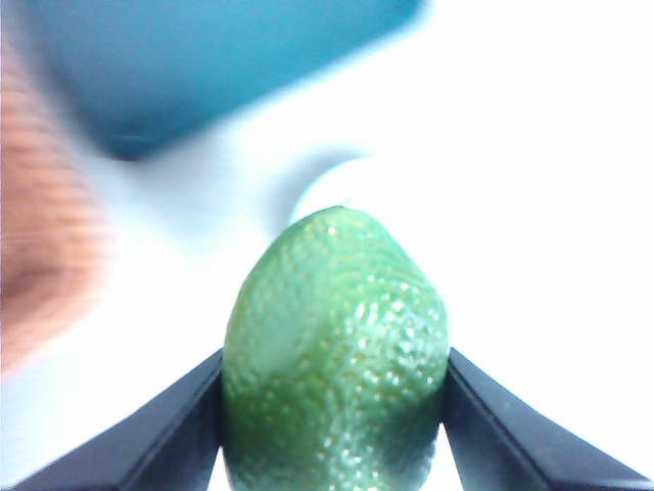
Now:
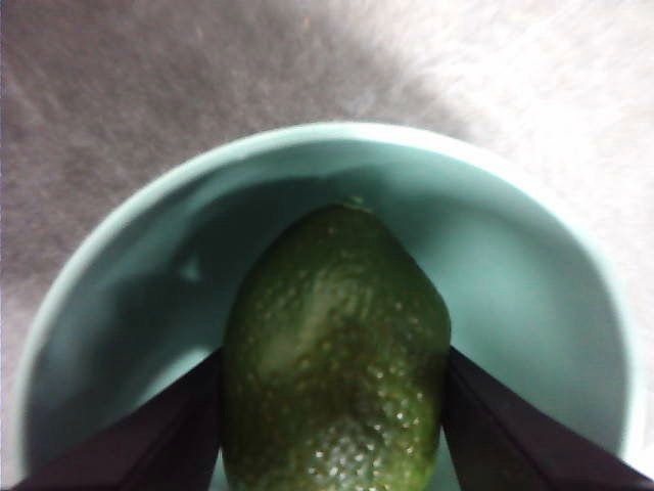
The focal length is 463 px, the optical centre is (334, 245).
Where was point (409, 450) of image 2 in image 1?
moved
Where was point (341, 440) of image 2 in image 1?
moved
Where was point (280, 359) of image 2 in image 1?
moved
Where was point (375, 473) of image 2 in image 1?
moved
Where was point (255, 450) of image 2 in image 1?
moved
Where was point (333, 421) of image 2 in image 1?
moved
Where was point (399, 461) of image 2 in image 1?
moved
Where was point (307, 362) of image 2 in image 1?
moved
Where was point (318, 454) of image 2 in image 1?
moved
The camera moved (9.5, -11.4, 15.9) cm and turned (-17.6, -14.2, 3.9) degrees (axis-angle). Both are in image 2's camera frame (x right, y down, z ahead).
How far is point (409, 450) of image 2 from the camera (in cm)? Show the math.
Match in image 1: it moved, so can't triangulate
Depth by eye: about 8.9 cm
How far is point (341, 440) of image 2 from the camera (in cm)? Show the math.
Match in image 1: it moved, so can't triangulate
Depth by eye: about 8.5 cm
